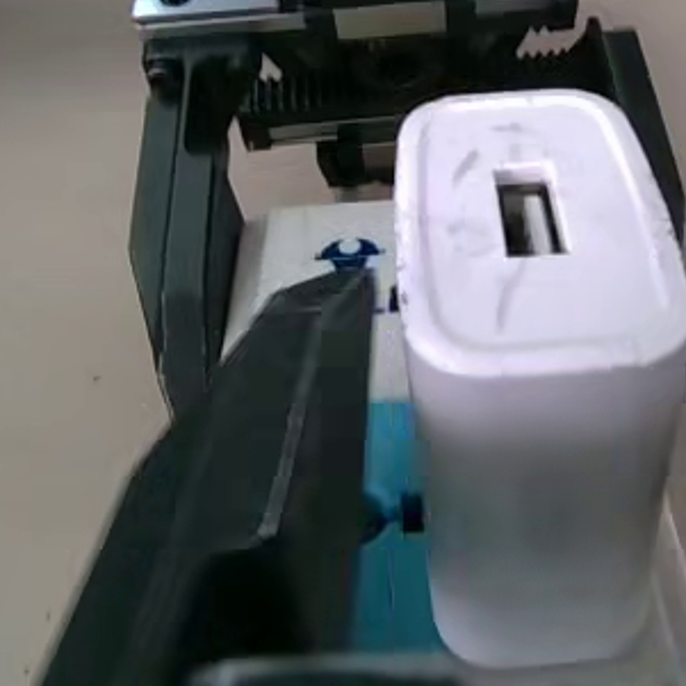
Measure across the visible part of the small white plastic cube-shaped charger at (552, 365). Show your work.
Actual size: about 6.3 cm
Edge pixels: (522, 91), (585, 659)
Apparent size = sqrt((585 - 522)^2 + (659 - 91)^2) = 571 px
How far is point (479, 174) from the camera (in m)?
0.093
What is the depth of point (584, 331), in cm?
8.0
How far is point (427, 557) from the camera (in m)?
0.094
